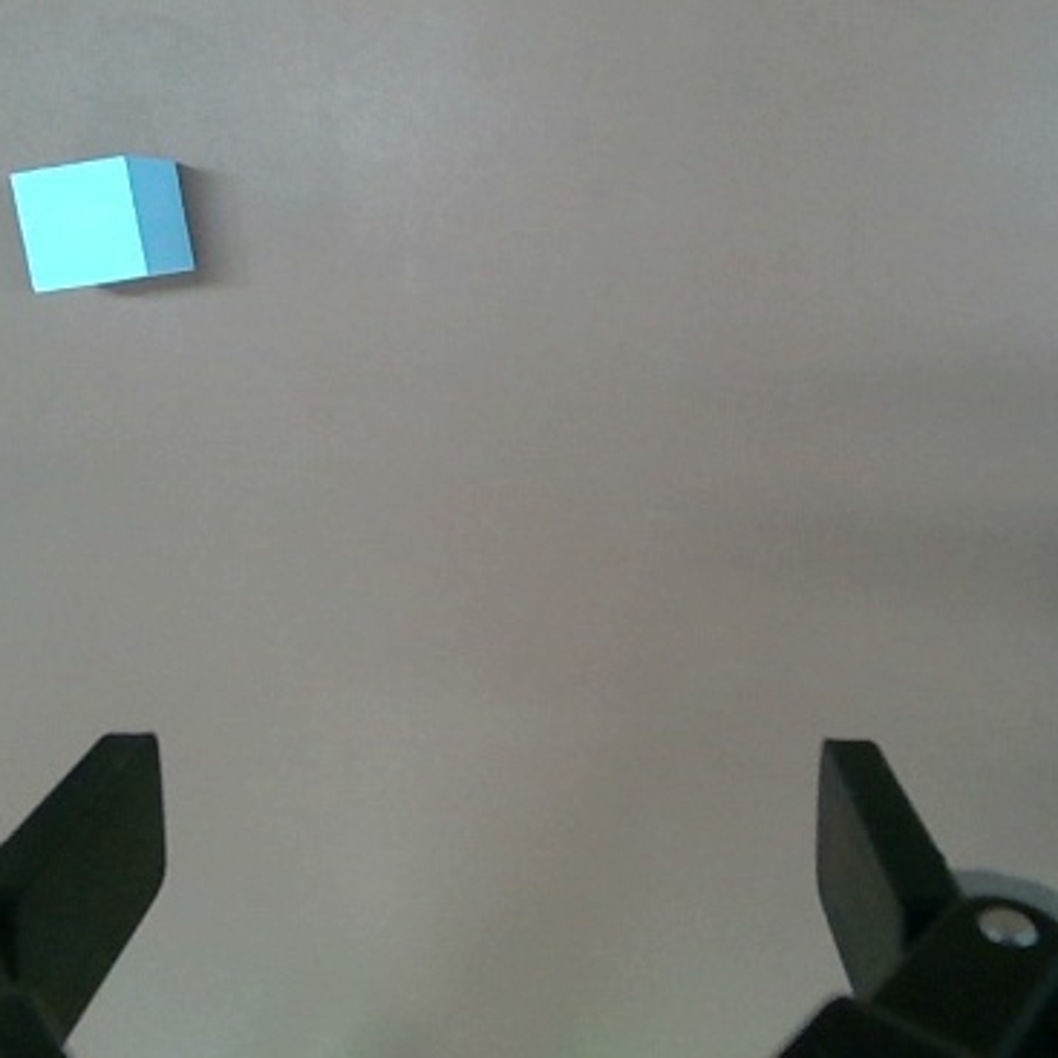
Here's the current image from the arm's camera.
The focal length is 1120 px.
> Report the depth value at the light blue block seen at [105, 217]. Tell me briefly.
The light blue block seen at [105, 217] is at a depth of 54 centimeters.
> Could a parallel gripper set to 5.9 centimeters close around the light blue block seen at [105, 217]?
No
